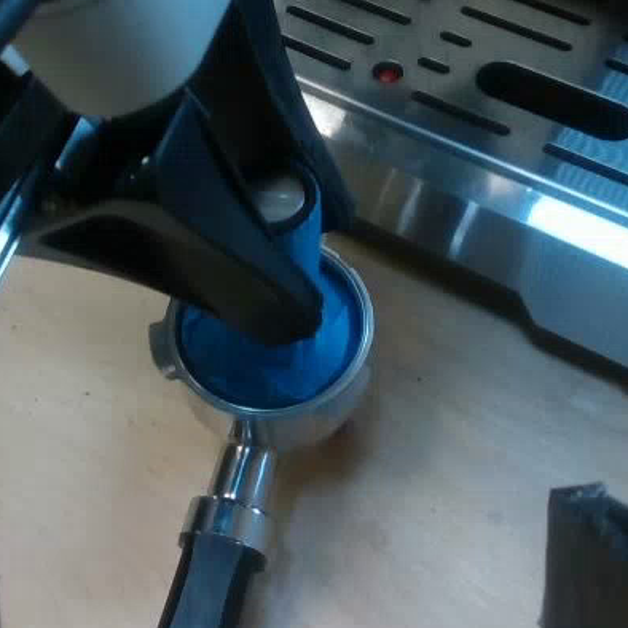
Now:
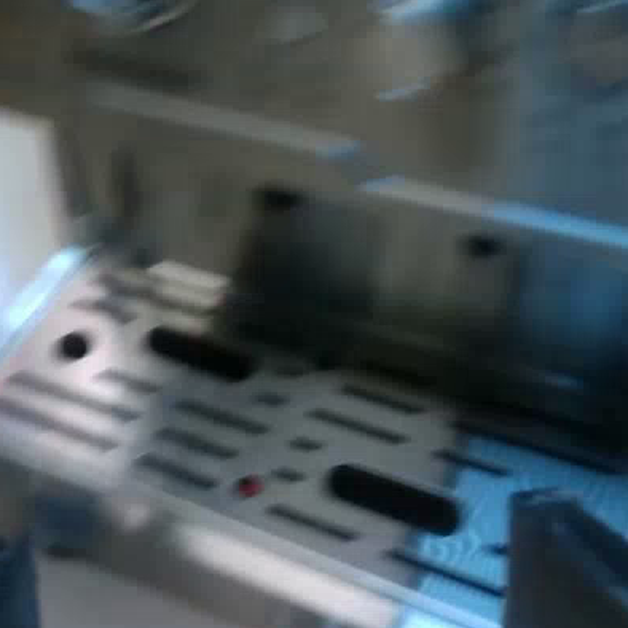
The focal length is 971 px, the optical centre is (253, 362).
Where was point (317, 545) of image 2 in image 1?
[462, 136]
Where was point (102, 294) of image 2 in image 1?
out of view
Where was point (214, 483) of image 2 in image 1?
[347, 66]
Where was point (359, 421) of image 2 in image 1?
[517, 24]
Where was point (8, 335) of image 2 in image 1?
out of view
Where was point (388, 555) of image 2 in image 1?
[542, 152]
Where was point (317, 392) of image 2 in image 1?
out of view
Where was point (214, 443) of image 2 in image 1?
[348, 29]
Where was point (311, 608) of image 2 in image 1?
[446, 199]
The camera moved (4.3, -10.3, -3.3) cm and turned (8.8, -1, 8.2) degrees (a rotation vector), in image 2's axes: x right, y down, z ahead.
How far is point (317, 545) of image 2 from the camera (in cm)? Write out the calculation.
Same point in image 1: (462, 136)
Lens distortion: small
Corrected for the turn = (462, 136) rotated by (-8.8, 1, -8.2) degrees = (451, 260)
Disparity in y = 260 - 545 = -285 px
Pixels from centre = 260 - 362 = -102 px
Depth = (focal length * move down - pixels from centre * move ahead) / disparity = (971 * (-10.3) - (-102) * (-3.3)) / (-285) = (-10001.3 - 336.6) / (-285) = -10337.9 / (-285) = 36.3 cm
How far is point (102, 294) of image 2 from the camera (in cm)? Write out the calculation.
Same point in image 1: out of view, so can't triangulate
Depth: about 46.5 cm
